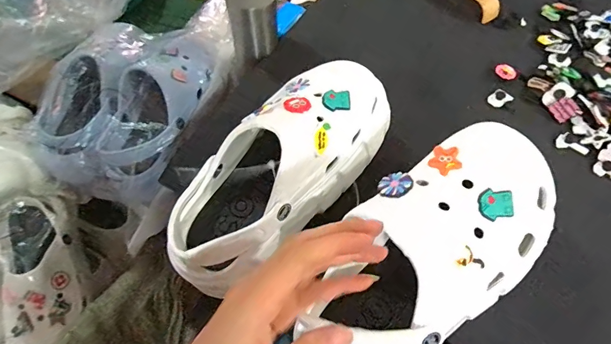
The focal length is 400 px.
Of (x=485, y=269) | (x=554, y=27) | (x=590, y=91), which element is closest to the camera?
(x=485, y=269)

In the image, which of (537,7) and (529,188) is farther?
(537,7)

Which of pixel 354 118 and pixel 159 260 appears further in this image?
pixel 159 260

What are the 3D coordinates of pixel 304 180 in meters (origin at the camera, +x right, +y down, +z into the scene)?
(-0.001, 0.007, 0.339)

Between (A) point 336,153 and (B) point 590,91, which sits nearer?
(A) point 336,153

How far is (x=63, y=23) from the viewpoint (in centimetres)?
60.9

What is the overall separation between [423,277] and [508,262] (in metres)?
0.069

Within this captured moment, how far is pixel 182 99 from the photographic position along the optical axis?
536 millimetres

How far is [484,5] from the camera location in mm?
545

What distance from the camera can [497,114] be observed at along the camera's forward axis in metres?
0.456

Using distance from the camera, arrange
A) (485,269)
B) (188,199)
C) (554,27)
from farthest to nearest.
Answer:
(554,27) → (188,199) → (485,269)

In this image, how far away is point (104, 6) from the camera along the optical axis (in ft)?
2.024

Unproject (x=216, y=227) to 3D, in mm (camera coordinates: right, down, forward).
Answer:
(-78, 49, 351)

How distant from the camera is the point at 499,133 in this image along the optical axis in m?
0.318

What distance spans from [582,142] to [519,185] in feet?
0.619

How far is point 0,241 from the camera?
0.502 meters

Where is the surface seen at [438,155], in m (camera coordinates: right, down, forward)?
(0.102, -0.013, 0.307)

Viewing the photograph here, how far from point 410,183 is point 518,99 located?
0.251 meters

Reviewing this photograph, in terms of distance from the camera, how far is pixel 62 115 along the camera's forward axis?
20.87 inches

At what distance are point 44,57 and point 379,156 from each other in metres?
0.564

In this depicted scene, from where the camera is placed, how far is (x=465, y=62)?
49.4cm

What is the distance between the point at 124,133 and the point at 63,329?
256 mm

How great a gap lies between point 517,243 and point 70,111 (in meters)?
0.539
